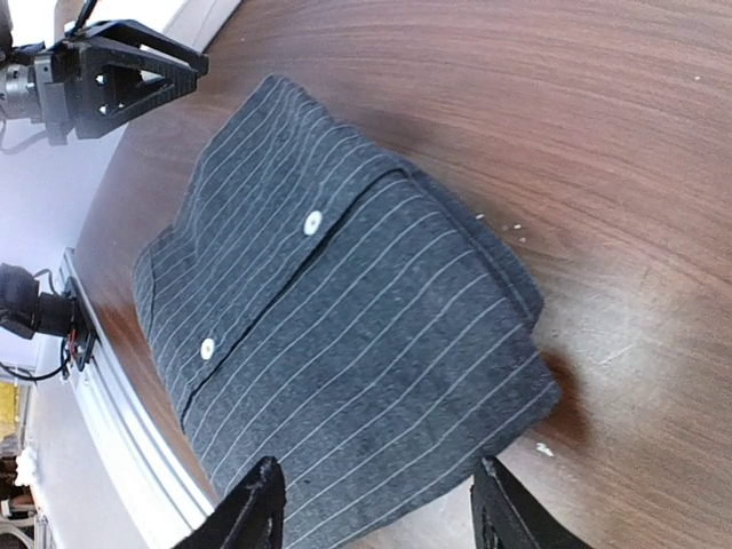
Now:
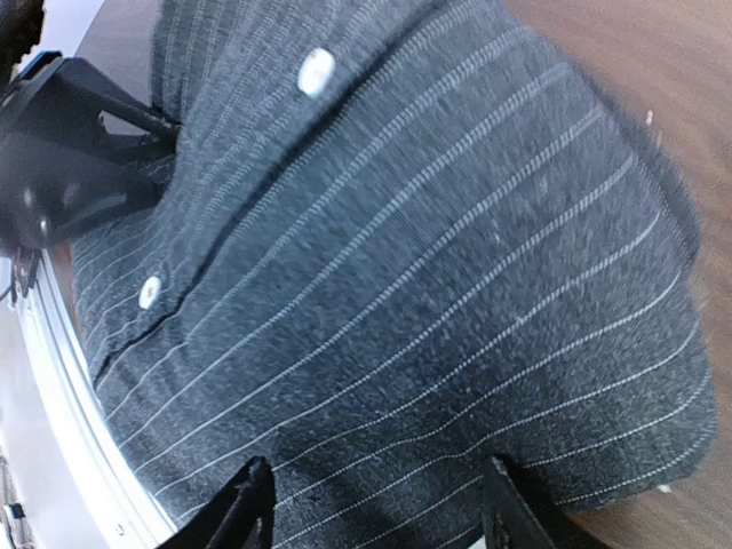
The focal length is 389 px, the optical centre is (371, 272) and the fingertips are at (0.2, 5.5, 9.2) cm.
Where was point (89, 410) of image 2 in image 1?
[150, 454]
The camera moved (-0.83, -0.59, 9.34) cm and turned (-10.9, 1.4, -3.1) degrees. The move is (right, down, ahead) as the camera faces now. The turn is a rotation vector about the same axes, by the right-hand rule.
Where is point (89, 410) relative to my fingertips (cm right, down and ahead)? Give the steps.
In image 1: (150, 454)
Lens distortion: too large to triangulate
Estimated depth: about 23.1 cm
Right of the camera: about -21.7 cm
Down from the camera: about 10.6 cm
From the fingertips = (right, down, depth) - fingertips = (-21.7, 10.6, 23.1) - (0.2, 5.5, 9.2) = (-21.9, 5.1, 13.9) cm
Between the fingers? no
